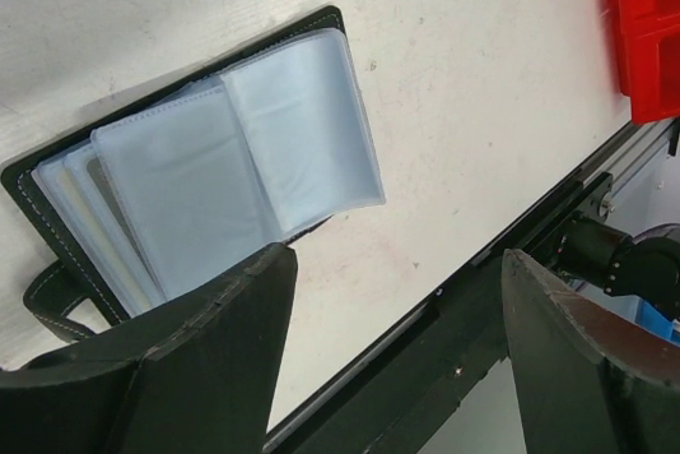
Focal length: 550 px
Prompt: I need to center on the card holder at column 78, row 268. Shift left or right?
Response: left

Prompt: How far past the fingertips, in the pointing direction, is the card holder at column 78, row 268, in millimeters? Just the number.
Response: 30

